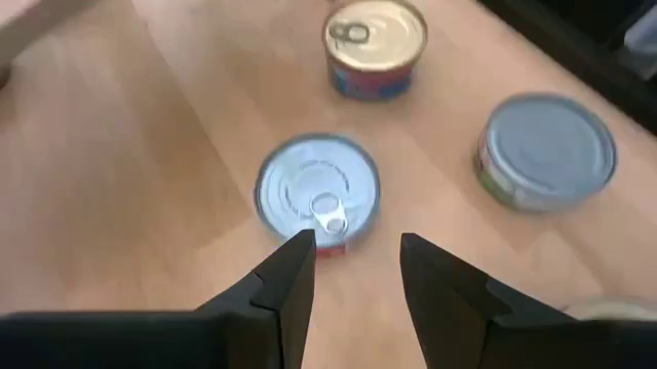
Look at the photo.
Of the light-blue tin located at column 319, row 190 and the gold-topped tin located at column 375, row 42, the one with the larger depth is the gold-topped tin.
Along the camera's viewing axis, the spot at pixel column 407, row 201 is 24.7 cm out.
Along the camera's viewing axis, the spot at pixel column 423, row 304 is 8.6 cm out.
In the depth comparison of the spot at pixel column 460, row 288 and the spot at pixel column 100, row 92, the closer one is the spot at pixel column 460, row 288.
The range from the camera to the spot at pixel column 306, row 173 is 22.8 cm.
